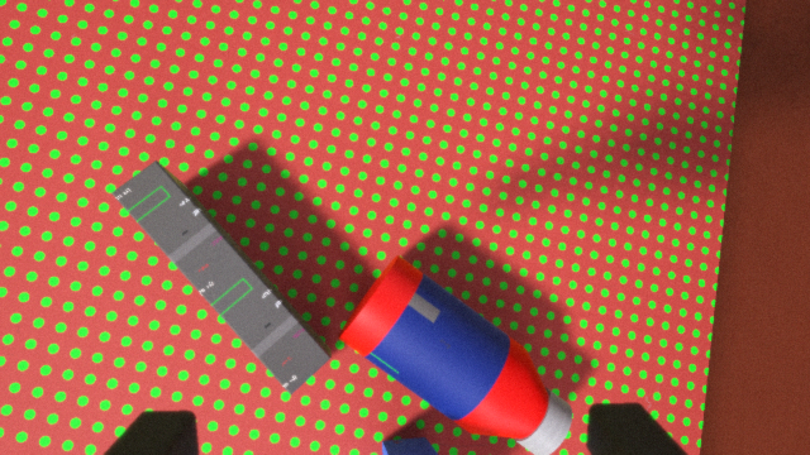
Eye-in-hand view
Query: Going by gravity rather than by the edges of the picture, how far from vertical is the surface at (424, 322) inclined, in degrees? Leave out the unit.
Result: 82
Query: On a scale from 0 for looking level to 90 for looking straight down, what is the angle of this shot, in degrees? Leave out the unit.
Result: 77
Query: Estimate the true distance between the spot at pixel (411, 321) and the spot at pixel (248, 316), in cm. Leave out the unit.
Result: 7
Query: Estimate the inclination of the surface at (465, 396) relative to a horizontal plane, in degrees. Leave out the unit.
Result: 30
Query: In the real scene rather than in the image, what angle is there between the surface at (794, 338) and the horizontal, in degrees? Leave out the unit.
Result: 90
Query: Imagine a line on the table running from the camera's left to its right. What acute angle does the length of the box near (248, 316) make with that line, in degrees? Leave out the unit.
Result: 48
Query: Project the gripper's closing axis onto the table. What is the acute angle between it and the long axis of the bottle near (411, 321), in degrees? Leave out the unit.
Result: 36
